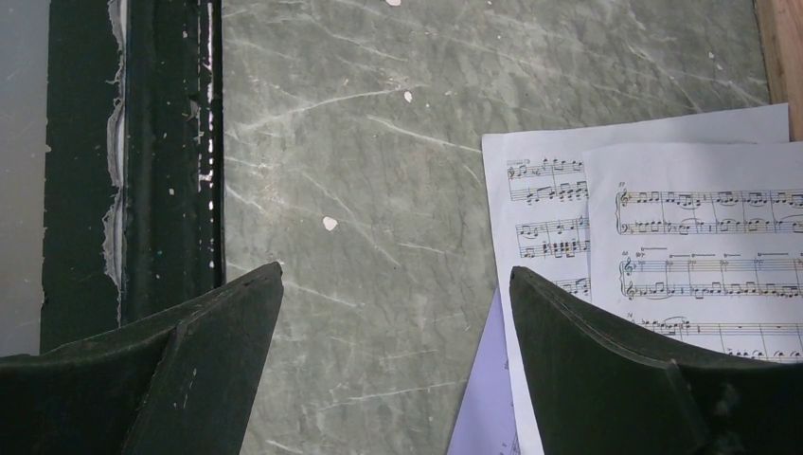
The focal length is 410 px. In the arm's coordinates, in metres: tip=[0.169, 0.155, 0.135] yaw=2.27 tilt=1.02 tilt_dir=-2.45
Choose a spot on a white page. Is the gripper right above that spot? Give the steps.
White page: pixel (757, 125)
Where the gripper would land: (400, 281)
Gap right in the image ≈ 0.246 m
Gap up in the image ≈ 0.106 m
Image right, in the arm's axes = (cos(yaw), sin(yaw)) = (cos(2.27), sin(2.27)) = (-0.644, 0.765)
Image up, in the arm's axes = (-sin(yaw), cos(yaw)) = (-0.765, -0.644)
Move = gap right · image right + gap up · image up = 0.246 · (-0.644, 0.765) + 0.106 · (-0.765, -0.644) = (-0.240, 0.120) m
New position = tip + move = (0.169, 0.155) + (-0.240, 0.120) = (-0.071, 0.275) m
Length of the move = √((-0.240)² + 0.120²) = 0.268 m
Lined up (within 0.02 m)? 0.268 ≥ 0.02, so no
